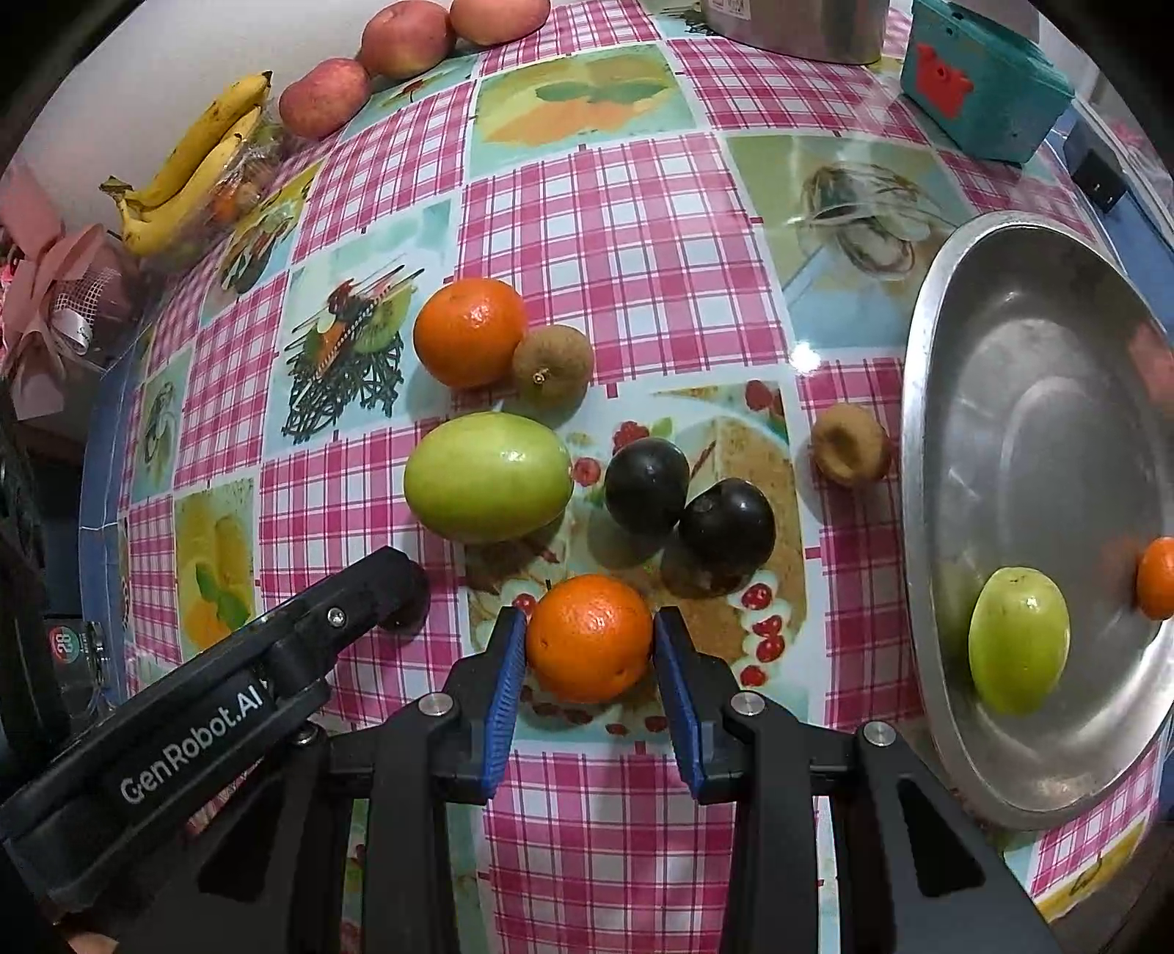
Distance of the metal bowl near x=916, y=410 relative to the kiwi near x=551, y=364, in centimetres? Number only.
10.5
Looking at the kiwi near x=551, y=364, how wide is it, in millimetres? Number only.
25
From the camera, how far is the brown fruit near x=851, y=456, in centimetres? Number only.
10.8
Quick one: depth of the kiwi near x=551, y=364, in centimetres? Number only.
12.9
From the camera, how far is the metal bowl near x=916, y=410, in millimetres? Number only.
93
